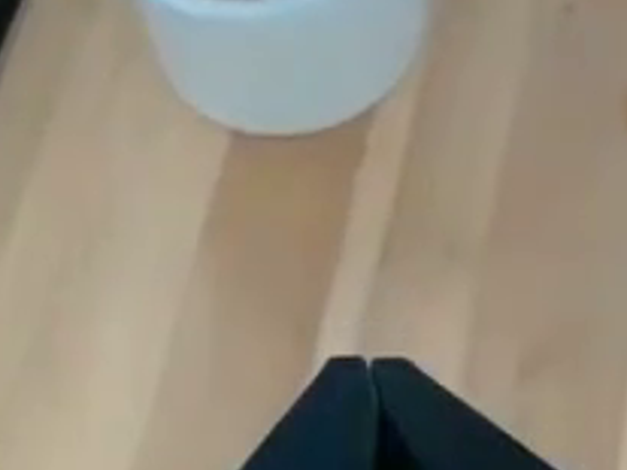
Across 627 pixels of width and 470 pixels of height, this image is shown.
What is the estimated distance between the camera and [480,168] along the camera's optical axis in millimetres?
330

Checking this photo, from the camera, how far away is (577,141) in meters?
0.330

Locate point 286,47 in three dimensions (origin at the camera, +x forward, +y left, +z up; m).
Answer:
(0.294, 0.009, 0.056)

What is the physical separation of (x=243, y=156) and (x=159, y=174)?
3.0cm

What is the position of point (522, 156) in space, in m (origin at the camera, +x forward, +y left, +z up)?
(0.330, -0.068, 0.026)

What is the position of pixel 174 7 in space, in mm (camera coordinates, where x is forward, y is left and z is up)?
(284, 41, 66)

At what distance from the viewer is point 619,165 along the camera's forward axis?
32.5 cm

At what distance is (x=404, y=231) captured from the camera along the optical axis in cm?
32.4

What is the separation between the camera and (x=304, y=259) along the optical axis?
324 millimetres

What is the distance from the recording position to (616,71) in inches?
13.32

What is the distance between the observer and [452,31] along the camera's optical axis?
13.86 inches

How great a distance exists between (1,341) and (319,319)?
0.107 metres

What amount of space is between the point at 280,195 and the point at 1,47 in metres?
0.130

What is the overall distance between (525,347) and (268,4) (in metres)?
0.129

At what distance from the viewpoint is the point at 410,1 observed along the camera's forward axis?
0.321 metres

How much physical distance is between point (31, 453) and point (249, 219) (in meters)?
0.104

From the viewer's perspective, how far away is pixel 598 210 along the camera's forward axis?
319 mm
